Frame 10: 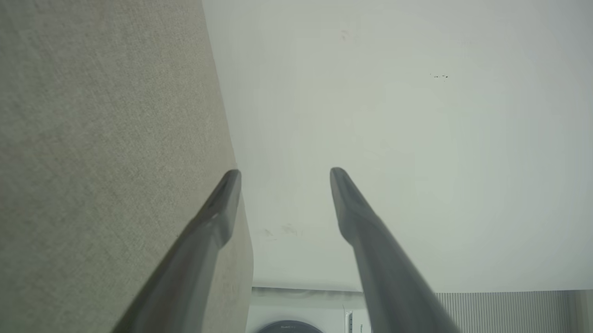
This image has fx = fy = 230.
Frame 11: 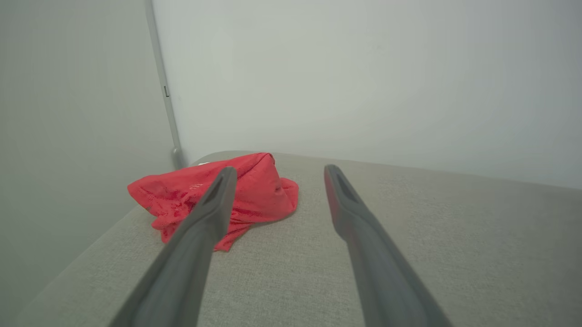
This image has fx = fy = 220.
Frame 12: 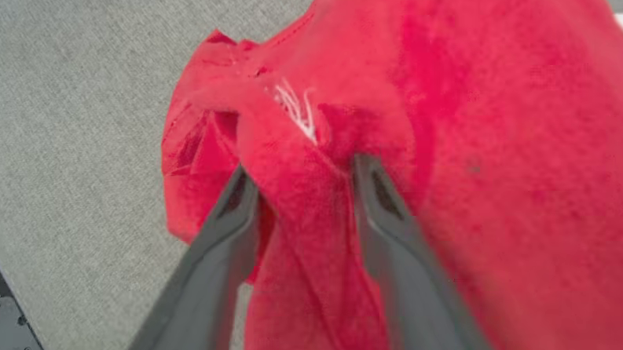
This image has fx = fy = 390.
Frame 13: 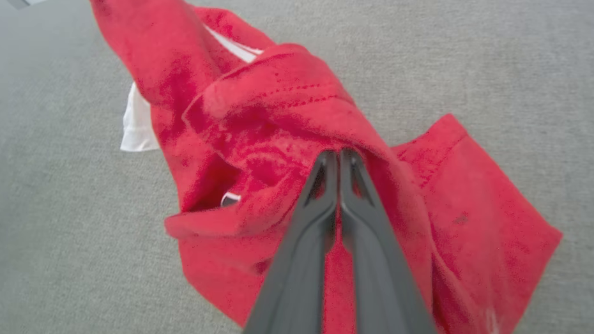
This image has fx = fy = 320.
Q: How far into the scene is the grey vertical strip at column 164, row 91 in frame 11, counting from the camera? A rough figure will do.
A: about 752 mm
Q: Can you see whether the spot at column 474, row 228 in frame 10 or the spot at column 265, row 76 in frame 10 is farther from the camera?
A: the spot at column 474, row 228 in frame 10
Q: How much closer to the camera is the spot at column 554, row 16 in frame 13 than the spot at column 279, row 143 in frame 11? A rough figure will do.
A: 545 mm
